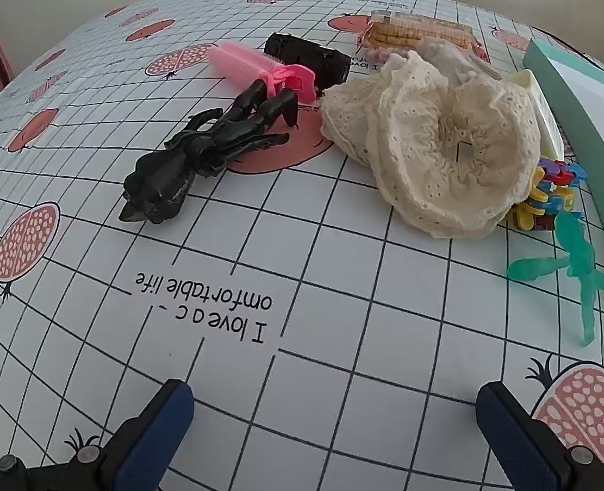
measured distance the surface at [412, 315] to the gridded tablecloth at pixel [335, 404]: 47 mm
the surface at [128, 149] z distance from camera: 202 mm
closer one (the surface at [469, 163], the gridded tablecloth at pixel [335, 404]): The gridded tablecloth at pixel [335, 404]
camera range to the surface at [430, 447]: 98 mm
camera depth of the surface at [369, 305]: 130 mm
